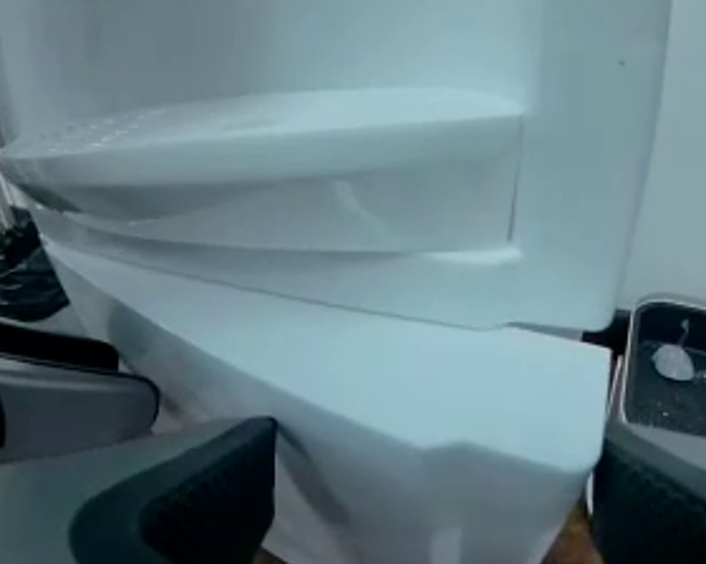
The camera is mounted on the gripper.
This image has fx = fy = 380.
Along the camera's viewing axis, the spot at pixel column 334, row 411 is 7.6 centimetres out.
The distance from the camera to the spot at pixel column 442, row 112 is 6.9 centimetres.
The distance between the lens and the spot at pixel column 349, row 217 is 8.6 centimetres.
